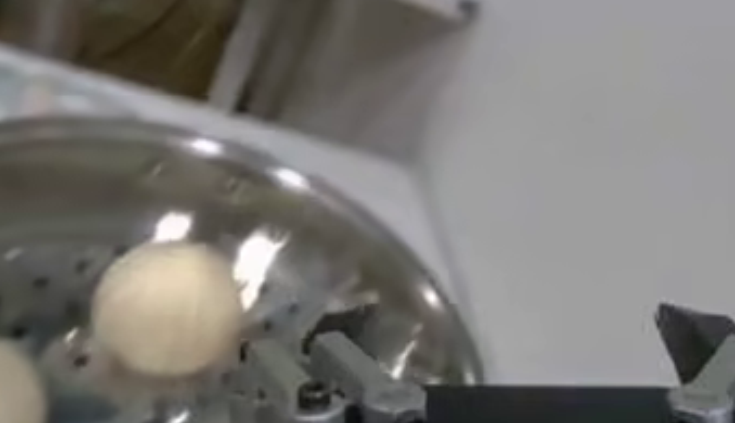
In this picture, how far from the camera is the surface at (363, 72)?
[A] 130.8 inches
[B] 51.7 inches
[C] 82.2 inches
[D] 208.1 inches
[B] 51.7 inches
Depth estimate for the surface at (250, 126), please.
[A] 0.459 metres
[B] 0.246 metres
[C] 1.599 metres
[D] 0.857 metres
[D] 0.857 metres
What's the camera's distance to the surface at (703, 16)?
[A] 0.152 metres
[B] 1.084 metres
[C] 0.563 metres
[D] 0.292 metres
[C] 0.563 metres
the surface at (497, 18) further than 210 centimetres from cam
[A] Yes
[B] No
[B] No
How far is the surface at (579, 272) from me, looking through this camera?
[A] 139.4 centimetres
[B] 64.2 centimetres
[B] 64.2 centimetres
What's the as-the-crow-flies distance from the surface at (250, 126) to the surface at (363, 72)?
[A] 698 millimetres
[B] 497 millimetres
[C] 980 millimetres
[B] 497 millimetres
